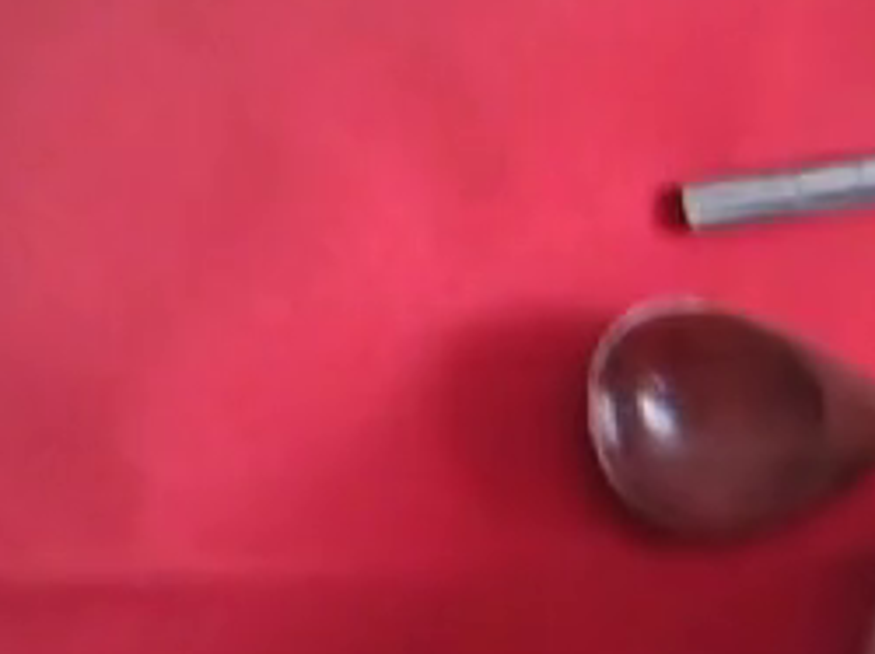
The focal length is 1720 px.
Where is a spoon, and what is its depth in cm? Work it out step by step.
Pixel: (708, 421)
Edge pixels: (768, 531), (823, 350)
Apparent size = √((823 - 768)² + (531 - 350)²) = 189 px
Real size ≈ 3.5 cm
Depth = focal length · real size / apparent size = 1720 · 3.5 / 189 = 31.9 cm
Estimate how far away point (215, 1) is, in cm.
27.4
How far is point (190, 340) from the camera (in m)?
0.271
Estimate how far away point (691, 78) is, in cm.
31.4
